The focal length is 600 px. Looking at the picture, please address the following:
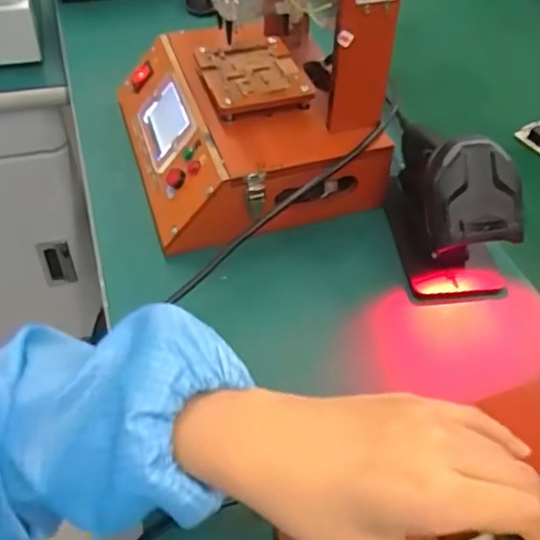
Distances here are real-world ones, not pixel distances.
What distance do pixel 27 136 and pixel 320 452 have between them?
0.75 m

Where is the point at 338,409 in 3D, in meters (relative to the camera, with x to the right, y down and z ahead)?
(0.033, 0.066, 0.293)

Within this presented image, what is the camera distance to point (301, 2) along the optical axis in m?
0.48

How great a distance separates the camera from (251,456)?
0.927 feet

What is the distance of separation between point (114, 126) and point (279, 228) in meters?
0.53

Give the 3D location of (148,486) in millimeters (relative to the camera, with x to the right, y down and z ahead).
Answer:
(-54, 96, 288)

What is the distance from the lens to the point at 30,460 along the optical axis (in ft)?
1.10

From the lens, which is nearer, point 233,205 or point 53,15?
point 233,205

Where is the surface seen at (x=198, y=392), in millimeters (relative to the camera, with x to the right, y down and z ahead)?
(-35, 60, 314)

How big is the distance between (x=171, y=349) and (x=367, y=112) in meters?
0.32

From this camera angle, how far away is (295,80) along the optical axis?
54.2 cm

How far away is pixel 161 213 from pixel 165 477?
28.9 cm

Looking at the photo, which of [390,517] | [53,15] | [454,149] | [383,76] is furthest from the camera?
[53,15]

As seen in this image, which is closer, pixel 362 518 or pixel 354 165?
pixel 362 518

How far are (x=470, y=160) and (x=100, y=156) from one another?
0.73 metres

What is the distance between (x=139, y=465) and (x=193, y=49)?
43.5 centimetres

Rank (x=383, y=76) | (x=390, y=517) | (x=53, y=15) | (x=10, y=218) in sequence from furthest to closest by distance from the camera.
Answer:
1. (x=10, y=218)
2. (x=53, y=15)
3. (x=383, y=76)
4. (x=390, y=517)

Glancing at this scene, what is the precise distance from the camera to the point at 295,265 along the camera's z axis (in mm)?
541

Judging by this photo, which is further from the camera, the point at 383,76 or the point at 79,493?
the point at 383,76

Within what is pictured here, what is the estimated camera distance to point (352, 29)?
1.476 ft

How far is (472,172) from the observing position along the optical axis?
0.44m

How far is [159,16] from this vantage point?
2.790ft

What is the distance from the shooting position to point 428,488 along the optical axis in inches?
9.86
